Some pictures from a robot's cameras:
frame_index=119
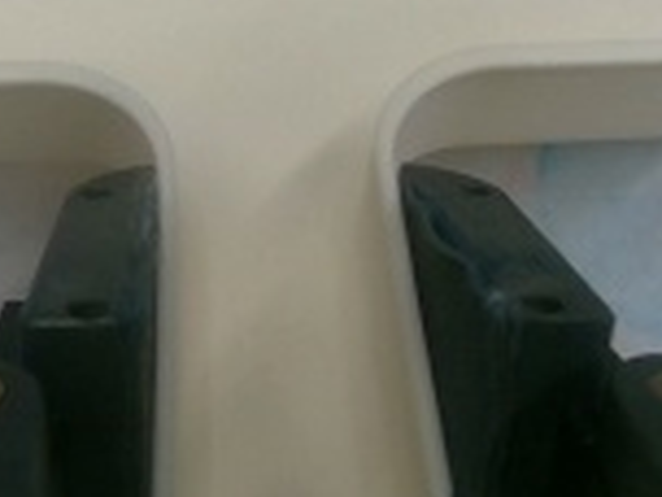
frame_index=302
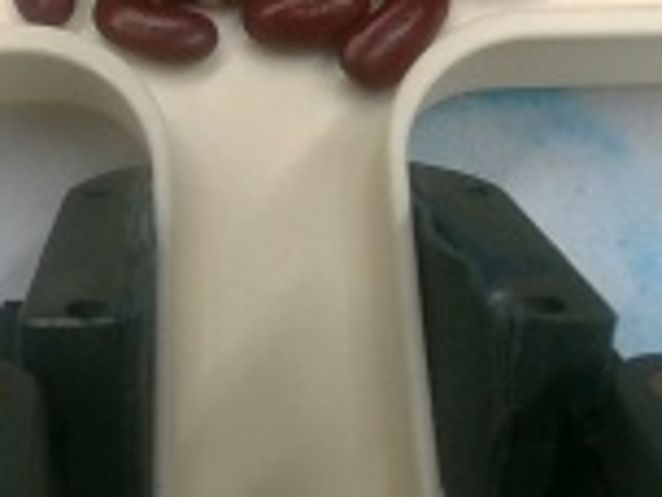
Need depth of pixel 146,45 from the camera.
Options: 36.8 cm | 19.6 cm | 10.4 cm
10.4 cm
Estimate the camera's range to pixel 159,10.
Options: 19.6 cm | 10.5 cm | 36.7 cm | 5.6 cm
10.5 cm
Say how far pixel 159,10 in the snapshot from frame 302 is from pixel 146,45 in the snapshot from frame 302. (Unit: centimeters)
0.4 cm.
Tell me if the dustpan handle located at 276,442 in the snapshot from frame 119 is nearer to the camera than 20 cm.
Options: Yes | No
Yes
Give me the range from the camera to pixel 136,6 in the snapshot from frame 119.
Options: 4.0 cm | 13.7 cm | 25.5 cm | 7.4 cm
13.7 cm
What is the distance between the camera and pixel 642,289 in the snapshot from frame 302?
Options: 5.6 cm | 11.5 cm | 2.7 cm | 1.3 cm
11.5 cm
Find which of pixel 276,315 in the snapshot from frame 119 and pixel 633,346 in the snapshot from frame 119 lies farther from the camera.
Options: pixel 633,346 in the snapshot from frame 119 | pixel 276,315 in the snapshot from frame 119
pixel 633,346 in the snapshot from frame 119
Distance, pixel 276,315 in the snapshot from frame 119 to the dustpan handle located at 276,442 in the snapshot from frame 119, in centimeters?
1.5 cm.
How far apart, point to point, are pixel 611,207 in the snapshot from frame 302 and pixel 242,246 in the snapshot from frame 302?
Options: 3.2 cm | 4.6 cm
4.6 cm
